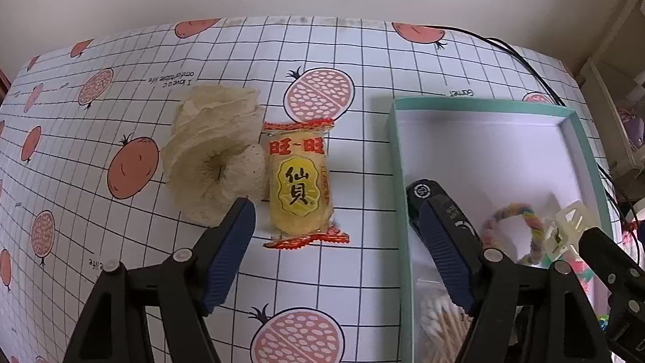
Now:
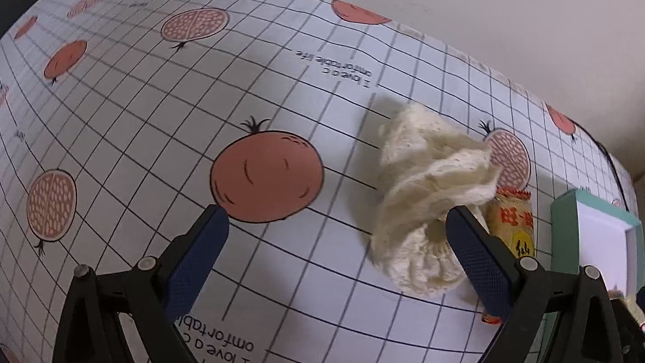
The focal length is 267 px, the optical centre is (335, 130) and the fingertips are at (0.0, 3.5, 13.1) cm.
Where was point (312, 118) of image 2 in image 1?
[154, 122]
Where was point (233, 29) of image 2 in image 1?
[115, 80]
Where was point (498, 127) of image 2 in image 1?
[311, 69]
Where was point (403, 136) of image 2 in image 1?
[183, 113]
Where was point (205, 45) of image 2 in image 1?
[101, 99]
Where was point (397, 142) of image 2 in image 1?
[180, 119]
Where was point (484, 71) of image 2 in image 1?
[305, 22]
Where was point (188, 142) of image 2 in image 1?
[96, 164]
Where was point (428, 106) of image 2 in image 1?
[234, 79]
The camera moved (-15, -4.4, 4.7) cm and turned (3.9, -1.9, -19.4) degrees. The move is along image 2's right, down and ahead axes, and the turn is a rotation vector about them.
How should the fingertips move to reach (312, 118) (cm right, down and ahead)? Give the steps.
In image 1: (154, 122)
Lens distortion: too large to triangulate
Depth by eye: about 18.5 cm
Right of the camera = (x - centre x) * depth / focal length = (312 - 335) * 18.5 / 267 = -1.6 cm
Down from the camera = (y - centre y) * depth / focal length = (118 - 130) * 18.5 / 267 = -0.8 cm
Offset = (right, down, depth) - fingertips = (-1.6, -0.8, 18.5) - (0.0, 3.5, 13.1) = (-1.6, -4.3, 5.4) cm
Is that point where the fingertips would close? no
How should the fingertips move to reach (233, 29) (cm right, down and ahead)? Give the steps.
In image 1: (115, 80)
Lens distortion: too large to triangulate
Depth by eye: about 22.5 cm
Right of the camera: about -9.6 cm
Down from the camera: about -9.6 cm
Offset = (right, down, depth) - fingertips = (-9.6, -9.6, 22.5) - (0.0, 3.5, 13.1) = (-9.6, -13.1, 9.4) cm
Is that point where the fingertips would close? no
